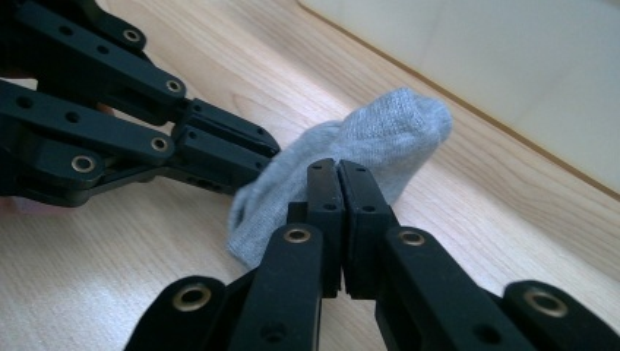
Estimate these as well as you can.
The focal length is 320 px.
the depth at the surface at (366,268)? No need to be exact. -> 7 cm.
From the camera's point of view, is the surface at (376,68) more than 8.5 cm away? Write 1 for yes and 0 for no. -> 1
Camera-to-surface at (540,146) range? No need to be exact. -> 16 cm.
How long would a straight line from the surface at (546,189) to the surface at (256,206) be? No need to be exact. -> 14 cm.
